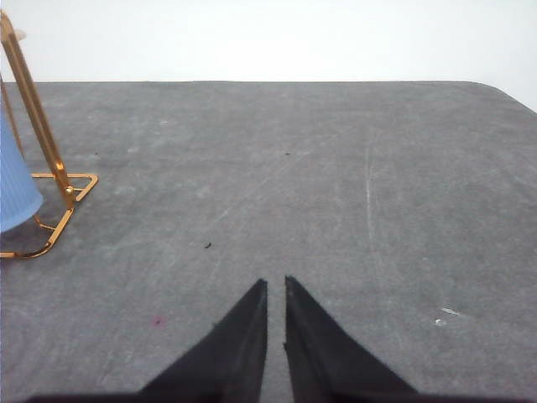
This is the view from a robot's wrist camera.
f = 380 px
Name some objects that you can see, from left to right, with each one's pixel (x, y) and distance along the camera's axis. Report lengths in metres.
1. light blue lampshade: [20, 198], 0.272 m
2. gold metal stand: [70, 195], 0.345 m

